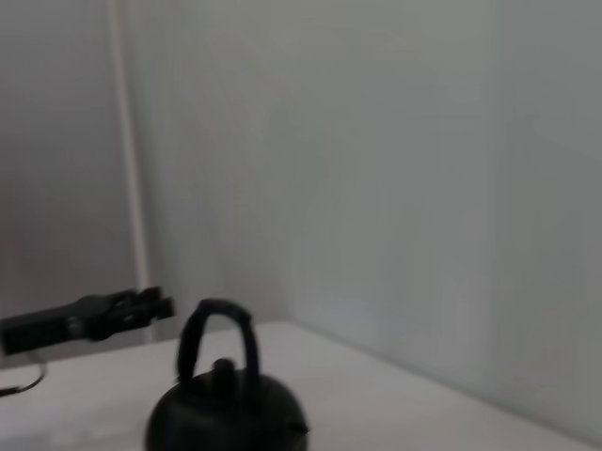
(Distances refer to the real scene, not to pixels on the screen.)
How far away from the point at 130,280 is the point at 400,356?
1037 mm

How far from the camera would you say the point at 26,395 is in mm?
713

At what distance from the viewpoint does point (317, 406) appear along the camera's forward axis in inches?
24.39

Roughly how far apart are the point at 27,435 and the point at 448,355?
1.503 feet

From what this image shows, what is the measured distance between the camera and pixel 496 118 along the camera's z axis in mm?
541

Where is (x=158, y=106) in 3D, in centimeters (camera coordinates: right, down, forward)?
(-34.5, -28.0, 132.7)

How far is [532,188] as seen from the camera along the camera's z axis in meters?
0.518

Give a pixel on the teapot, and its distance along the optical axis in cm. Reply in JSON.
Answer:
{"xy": [226, 405], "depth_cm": 42.8}

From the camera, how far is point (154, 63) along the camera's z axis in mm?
1302

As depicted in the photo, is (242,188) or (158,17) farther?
(158,17)

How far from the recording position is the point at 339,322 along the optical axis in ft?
2.763

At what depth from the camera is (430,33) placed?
595 millimetres

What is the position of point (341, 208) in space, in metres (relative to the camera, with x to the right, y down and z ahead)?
(0.047, -0.026, 0.777)

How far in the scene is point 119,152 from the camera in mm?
1478

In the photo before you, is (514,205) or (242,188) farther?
(242,188)

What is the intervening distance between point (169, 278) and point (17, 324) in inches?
37.32

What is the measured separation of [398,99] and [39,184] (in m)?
1.083

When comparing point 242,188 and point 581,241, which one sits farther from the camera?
point 242,188
